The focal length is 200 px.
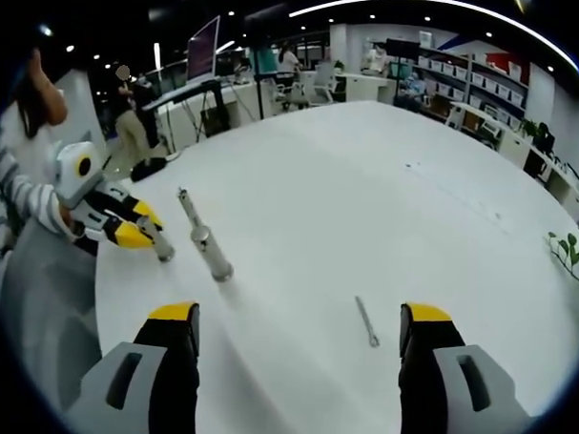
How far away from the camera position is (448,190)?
0.937 feet

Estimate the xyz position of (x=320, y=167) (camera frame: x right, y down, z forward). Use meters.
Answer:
(0.057, -0.090, 0.355)

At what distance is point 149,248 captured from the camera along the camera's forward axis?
0.240m

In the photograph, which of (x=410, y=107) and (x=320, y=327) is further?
(x=410, y=107)

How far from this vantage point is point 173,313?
3.29 inches

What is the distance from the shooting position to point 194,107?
163.8 centimetres

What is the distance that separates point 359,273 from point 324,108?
70.8 centimetres

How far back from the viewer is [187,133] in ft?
5.811

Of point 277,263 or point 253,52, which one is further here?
point 253,52

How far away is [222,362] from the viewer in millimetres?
135

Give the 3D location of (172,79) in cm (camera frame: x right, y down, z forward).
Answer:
(-280.5, -325.2, 336.8)

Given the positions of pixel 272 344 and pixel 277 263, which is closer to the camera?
pixel 272 344

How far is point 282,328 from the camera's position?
0.525ft

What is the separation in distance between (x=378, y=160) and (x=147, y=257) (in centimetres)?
43.5

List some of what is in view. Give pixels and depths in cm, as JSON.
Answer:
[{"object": "loose cotter pin", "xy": [367, 321], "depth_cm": 15.5}, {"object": "table", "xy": [361, 203], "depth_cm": 27.4}]

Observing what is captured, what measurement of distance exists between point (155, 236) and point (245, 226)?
4.62 inches

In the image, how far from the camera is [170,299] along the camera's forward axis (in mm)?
182

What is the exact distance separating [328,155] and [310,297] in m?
0.293
